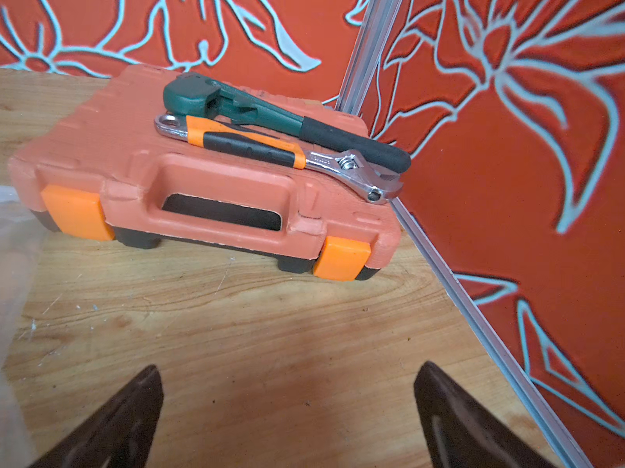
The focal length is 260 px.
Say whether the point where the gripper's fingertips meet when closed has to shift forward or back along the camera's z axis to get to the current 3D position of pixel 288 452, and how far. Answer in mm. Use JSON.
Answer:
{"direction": "forward", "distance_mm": 48}

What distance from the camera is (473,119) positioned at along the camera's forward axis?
11.53 inches

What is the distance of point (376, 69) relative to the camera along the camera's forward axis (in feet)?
1.382

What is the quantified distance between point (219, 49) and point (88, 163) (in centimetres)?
33.3

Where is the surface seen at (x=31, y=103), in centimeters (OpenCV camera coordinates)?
(-31.1, -13.4, 26.1)

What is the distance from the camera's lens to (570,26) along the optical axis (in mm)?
220

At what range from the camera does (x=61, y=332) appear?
14.4cm

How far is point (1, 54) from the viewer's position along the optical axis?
0.310m

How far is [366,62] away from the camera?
0.440 m

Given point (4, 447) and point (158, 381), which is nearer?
point (158, 381)

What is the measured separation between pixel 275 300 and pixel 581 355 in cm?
25.0

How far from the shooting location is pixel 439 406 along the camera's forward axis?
8.8 cm

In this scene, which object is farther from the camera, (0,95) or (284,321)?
(0,95)

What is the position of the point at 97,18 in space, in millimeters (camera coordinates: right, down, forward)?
(-292, -273, 325)

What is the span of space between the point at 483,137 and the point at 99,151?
1.138ft

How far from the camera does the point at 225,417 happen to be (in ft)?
0.473

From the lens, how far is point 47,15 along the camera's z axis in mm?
304

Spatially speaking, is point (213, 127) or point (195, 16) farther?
point (195, 16)

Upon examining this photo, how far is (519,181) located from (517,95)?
7.4 centimetres

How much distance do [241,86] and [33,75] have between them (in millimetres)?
277

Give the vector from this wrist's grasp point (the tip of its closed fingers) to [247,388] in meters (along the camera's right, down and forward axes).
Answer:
(-0.032, 0.038, 0.061)

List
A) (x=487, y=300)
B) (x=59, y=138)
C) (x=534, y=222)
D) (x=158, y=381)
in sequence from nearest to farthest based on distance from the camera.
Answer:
(x=158, y=381) → (x=59, y=138) → (x=534, y=222) → (x=487, y=300)

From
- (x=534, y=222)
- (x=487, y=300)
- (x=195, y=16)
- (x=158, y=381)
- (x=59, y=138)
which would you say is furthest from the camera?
(x=195, y=16)

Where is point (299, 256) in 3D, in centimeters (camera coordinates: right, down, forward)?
(-1.1, 1.5, 19.2)

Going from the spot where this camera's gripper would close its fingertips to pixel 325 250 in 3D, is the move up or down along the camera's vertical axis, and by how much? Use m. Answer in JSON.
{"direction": "up", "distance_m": 0.038}

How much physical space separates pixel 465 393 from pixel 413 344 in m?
0.137

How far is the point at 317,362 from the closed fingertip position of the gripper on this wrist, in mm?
90
